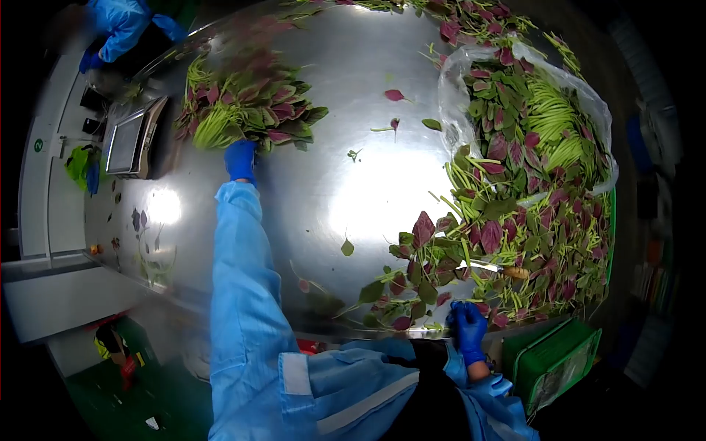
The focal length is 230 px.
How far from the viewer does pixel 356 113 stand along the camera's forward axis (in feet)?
1.655

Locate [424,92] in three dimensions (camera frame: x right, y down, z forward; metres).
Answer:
(0.196, -0.305, 0.476)

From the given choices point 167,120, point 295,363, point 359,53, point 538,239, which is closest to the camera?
point 295,363

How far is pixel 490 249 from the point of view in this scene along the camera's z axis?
424 millimetres

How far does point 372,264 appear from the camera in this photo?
0.493 metres

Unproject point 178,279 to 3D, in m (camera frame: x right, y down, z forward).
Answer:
(-0.566, 0.218, 0.597)

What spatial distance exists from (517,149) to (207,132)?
2.538ft

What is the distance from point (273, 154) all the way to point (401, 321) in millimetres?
520

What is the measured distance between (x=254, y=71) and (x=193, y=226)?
1.568 ft

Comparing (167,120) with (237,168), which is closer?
(237,168)

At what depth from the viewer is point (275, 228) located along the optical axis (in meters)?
0.536

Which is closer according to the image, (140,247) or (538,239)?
(538,239)

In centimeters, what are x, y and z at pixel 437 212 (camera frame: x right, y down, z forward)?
(20.3, -0.7, 47.1)

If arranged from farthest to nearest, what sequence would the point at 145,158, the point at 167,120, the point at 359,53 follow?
the point at 167,120 → the point at 145,158 → the point at 359,53

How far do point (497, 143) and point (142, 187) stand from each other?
1.195 meters

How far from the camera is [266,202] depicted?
54.4cm

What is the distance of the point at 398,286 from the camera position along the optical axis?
48.5 centimetres

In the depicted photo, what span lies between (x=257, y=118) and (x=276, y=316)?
0.435m

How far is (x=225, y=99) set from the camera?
0.479 meters

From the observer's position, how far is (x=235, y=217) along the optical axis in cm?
36.4

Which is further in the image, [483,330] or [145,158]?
[145,158]

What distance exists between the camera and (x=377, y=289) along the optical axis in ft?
1.614

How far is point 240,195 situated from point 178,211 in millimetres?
414
